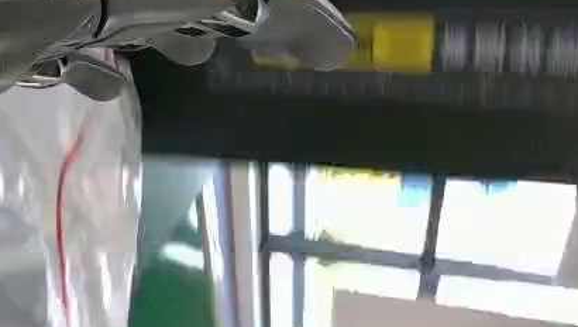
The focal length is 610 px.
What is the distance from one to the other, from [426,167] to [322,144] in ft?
0.18

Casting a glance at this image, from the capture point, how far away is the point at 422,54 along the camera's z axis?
0.31 metres

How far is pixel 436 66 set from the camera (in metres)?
0.31

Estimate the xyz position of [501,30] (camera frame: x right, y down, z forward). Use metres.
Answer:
(0.097, -0.061, 0.302)

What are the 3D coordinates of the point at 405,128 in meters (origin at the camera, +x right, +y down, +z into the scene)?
(0.059, -0.017, 0.329)

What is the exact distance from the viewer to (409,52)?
12.31 inches

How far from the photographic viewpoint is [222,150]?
35.2 centimetres

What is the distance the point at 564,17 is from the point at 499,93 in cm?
4.2

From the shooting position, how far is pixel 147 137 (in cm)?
35.6

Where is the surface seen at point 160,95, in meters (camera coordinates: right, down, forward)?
(-0.075, -0.039, 0.345)

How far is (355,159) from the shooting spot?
34.1 cm

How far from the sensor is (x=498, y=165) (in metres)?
0.33

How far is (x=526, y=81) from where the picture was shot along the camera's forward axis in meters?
0.31

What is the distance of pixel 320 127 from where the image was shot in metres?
0.34

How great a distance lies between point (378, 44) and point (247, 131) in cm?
8.5
